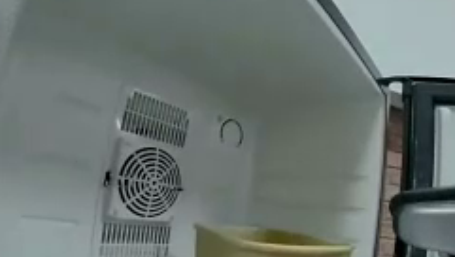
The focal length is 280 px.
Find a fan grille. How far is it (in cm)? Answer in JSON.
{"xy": [150, 178], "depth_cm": 30.7}
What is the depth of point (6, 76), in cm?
19.2
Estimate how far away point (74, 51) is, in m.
0.25
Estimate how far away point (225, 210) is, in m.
0.41
